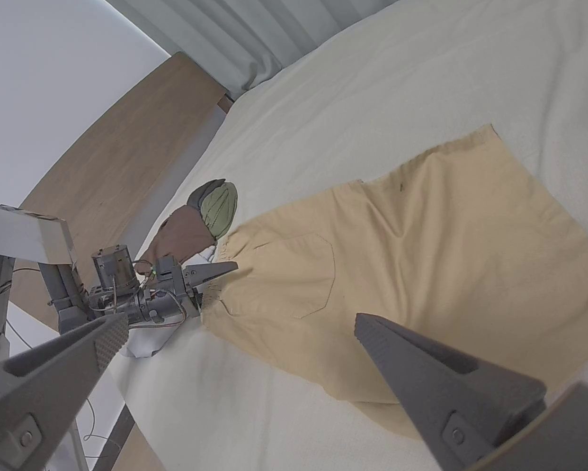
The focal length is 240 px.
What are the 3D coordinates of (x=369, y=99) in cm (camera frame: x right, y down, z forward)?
(16.9, -27.4, 46.7)

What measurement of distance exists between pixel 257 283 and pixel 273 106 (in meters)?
0.718

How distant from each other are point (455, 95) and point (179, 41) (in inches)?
54.23

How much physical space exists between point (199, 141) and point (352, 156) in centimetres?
101.1

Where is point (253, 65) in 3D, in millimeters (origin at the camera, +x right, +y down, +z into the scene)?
(-184, -914, 1122)

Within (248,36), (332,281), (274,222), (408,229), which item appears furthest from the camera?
(248,36)

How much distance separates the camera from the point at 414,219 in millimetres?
254

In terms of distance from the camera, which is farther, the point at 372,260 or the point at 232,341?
the point at 232,341

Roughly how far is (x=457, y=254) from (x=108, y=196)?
1079 mm

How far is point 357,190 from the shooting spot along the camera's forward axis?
0.296m

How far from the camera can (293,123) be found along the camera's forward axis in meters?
0.636

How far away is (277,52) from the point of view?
105.6 centimetres

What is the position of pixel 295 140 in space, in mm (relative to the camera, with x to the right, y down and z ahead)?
(9, -229, 572)

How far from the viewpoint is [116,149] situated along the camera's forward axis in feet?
2.721

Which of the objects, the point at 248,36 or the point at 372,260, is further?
the point at 248,36

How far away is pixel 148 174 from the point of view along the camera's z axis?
936 mm

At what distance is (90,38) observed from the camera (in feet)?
2.357

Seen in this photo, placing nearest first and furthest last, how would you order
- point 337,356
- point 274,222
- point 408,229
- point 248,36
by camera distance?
point 337,356 < point 408,229 < point 274,222 < point 248,36

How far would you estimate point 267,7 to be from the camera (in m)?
0.858

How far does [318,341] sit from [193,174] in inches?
36.36

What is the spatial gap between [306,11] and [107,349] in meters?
1.303

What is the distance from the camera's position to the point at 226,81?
3.924 ft

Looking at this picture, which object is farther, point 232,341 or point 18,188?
point 18,188
